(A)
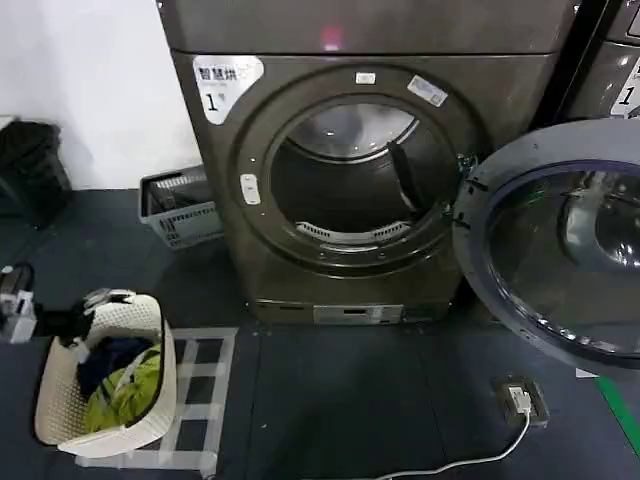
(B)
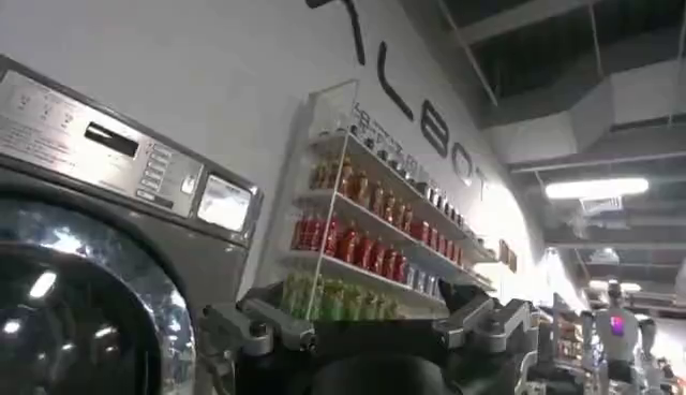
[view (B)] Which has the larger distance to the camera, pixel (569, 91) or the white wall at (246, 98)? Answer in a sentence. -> Of the pair pixel (569, 91) and the white wall at (246, 98), the one farther out is pixel (569, 91).
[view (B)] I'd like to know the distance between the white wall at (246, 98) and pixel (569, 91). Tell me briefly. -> Straight-line distance, the white wall at (246, 98) to pixel (569, 91): 4.05 m.
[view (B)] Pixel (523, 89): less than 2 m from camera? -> Nope
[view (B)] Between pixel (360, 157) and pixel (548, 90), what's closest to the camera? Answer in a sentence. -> Between pixel (360, 157) and pixel (548, 90), the one more in the foreground is pixel (360, 157).
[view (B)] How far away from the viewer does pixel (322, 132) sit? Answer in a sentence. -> Seen from the camera, pixel (322, 132) lies at a depth of 2.11 m.
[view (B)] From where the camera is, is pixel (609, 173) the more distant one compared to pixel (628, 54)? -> Yep
